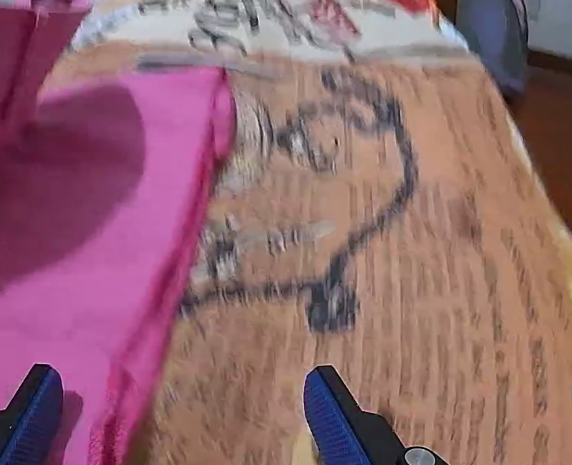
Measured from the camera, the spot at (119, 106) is 23.9 centimetres away.
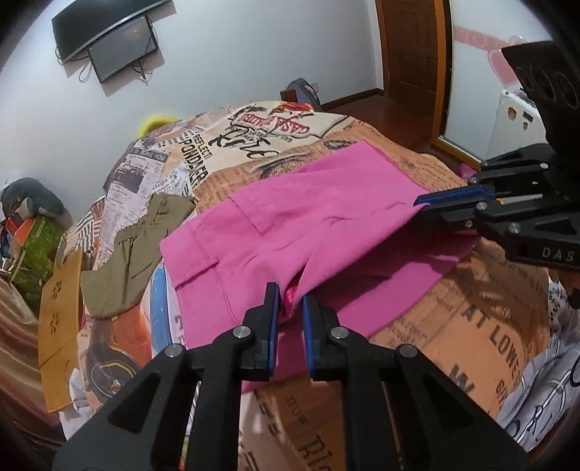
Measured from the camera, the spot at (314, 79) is 152.2 centimetres away.
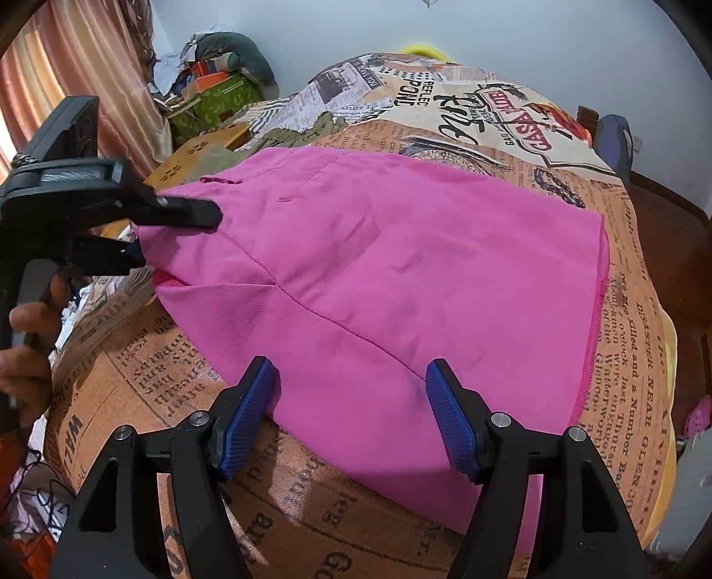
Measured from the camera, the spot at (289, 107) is 59.0 centimetres away.
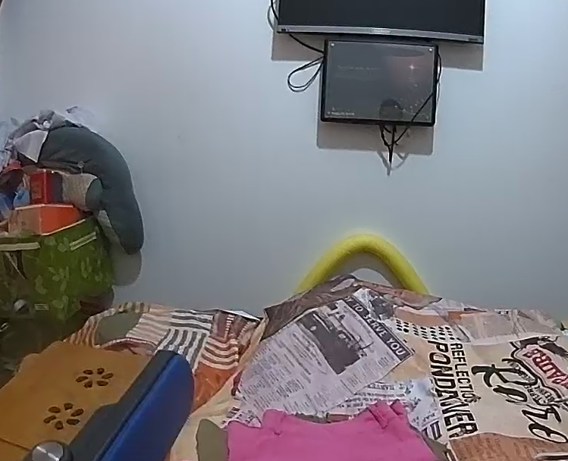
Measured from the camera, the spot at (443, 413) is 62.5 centimetres away.
